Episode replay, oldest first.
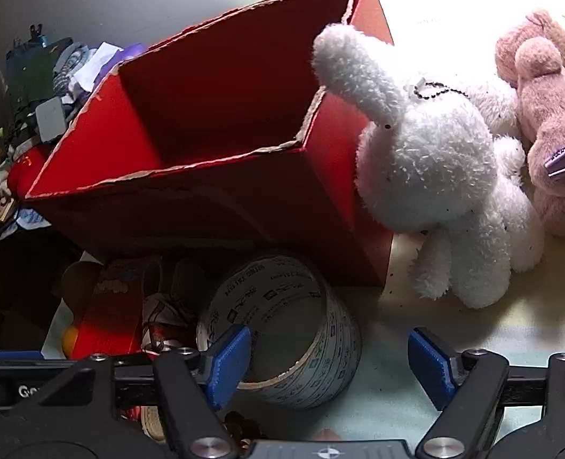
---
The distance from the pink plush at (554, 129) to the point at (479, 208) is 59 mm.
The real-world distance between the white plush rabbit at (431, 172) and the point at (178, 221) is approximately 156 mm.
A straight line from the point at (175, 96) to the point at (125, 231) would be 200 mm long.
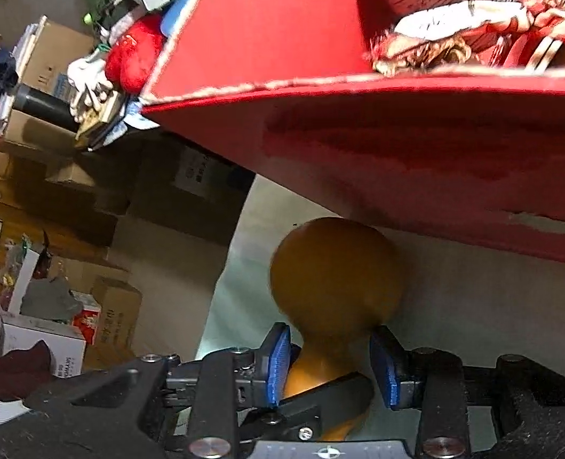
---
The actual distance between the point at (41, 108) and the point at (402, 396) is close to 916 mm.
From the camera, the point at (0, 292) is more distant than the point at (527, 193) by 1676 mm.
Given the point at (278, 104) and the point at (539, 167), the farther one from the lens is the point at (278, 104).
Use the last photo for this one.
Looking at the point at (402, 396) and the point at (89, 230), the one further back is the point at (89, 230).
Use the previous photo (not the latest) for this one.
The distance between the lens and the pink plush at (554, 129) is 160 mm.
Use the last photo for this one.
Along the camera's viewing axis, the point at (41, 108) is 737 mm out.
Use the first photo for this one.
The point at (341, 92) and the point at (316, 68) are 14 mm apart.
